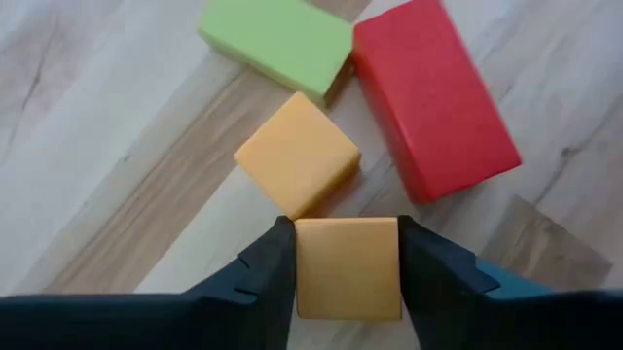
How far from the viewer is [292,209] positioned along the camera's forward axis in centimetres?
9.9

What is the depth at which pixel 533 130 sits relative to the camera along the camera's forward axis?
0.385 feet

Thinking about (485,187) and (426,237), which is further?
(485,187)

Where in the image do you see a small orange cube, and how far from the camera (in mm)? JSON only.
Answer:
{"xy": [348, 266], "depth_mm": 89}

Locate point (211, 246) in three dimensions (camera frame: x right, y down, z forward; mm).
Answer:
(-41, 28, 127)

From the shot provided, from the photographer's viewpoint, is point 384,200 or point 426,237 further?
point 384,200

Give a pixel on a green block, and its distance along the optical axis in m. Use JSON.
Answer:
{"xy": [277, 39], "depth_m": 0.117}

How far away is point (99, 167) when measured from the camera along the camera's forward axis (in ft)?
0.450

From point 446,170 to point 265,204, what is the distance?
6.9 centimetres

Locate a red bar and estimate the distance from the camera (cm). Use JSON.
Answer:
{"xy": [434, 97], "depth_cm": 9.5}

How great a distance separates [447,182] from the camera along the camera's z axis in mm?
92

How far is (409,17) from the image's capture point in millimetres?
100

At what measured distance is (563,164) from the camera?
0.377ft

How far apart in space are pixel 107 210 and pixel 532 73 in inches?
7.16

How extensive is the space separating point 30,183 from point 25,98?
4.0cm

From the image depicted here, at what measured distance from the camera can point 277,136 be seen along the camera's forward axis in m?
0.103

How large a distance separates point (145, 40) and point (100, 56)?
0.90 inches

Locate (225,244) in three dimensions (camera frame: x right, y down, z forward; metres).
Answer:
(-0.036, 0.027, 0.126)

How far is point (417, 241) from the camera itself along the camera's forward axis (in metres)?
0.084

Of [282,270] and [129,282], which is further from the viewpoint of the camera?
[129,282]
